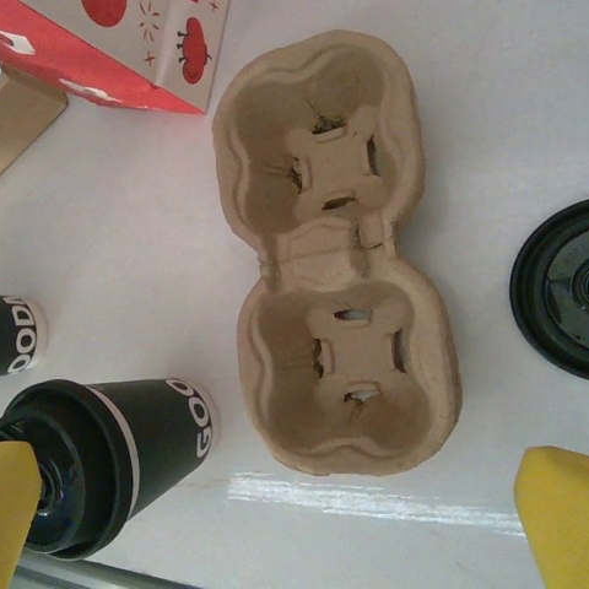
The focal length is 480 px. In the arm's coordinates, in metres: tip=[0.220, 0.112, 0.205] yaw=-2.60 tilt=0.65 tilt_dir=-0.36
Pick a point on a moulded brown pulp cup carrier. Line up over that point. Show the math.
Moulded brown pulp cup carrier: pixel (350, 374)
Where the gripper would land: (407, 376)
Error right in the image ≈ -0.039 m
Error up in the image ≈ -0.006 m
Image right, in the arm's axes = (cos(yaw), sin(yaw)) = (cos(-2.60), sin(-2.60)) = (-0.857, -0.516)
Image up, in the arm's axes = (-sin(yaw), cos(yaw)) = (0.516, -0.857)
Move = error right · image right + error up · image up = -0.039 · (-0.857, -0.516) + (-0.006) · (0.516, -0.857) = (0.030, 0.025) m
New position = tip + move = (0.220, 0.112) + (0.030, 0.025) = (0.250, 0.137) m
Length of the move = √(0.030² + 0.025²) = 0.039 m
Lined up before moving (within 0.02 m)? 0.039 ≥ 0.02, so no
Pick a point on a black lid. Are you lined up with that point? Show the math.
Black lid: pixel (587, 285)
Where the gripper would land: (407, 376)
Error right in the image ≈ 0.076 m
Error up in the image ≈ 0.042 m
Image right, in the arm's axes = (cos(yaw), sin(yaw)) = (cos(-2.60), sin(-2.60)) = (-0.857, -0.516)
Image up, in the arm's axes = (-sin(yaw), cos(yaw)) = (0.516, -0.857)
Move = error right · image right + error up · image up = 0.076 · (-0.857, -0.516) + 0.042 · (0.516, -0.857) = (-0.043, -0.075) m
New position = tip + move = (0.220, 0.112) + (-0.043, -0.075) = (0.177, 0.037) m
Length of the move = √((-0.043)² + (-0.075)²) = 0.086 m
Lined up (within 0.02 m)? 0.086 ≥ 0.02, so no
